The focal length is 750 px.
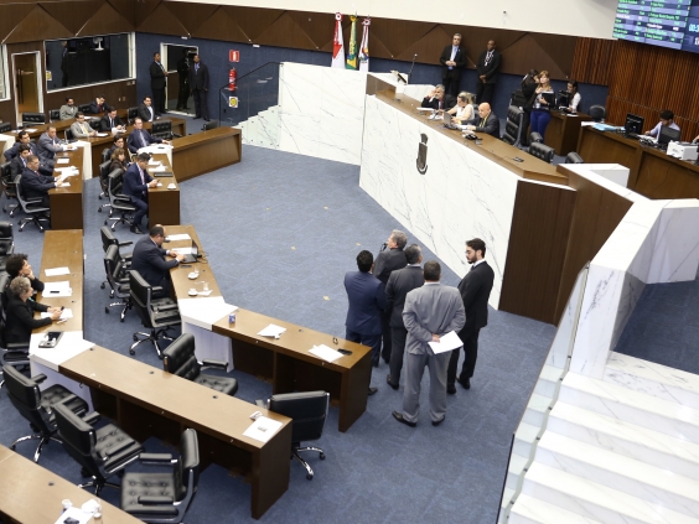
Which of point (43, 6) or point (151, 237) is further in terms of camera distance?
point (43, 6)

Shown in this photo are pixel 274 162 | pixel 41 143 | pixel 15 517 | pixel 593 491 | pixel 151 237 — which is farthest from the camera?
pixel 274 162

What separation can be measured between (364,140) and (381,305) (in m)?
7.81

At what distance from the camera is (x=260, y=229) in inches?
477

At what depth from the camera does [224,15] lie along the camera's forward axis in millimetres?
19706

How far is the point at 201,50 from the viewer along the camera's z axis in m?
20.4

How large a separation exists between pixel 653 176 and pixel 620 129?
5.50ft

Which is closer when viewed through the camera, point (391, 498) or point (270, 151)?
point (391, 498)

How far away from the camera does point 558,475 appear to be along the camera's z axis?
5.89 m

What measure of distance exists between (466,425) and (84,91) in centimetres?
1608

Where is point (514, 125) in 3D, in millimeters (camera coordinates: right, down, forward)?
(2706, -2241, 12486)

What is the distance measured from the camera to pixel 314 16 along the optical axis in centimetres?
1876

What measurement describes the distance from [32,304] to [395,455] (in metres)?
3.95

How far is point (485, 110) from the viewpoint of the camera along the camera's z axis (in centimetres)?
1200

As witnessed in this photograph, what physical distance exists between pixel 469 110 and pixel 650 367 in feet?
22.0

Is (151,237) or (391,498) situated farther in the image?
(151,237)

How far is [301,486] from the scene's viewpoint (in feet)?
20.7

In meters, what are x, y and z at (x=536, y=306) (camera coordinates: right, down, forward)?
(2.32, 0.56, 9.49)

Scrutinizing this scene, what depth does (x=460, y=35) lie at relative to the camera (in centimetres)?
1738

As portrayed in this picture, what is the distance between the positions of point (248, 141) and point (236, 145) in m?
1.97

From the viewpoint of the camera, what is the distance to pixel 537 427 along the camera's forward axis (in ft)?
18.9

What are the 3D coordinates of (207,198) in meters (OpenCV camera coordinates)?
(-2.63, -1.17, 13.68)

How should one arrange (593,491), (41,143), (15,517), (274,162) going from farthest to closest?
(274,162), (41,143), (593,491), (15,517)
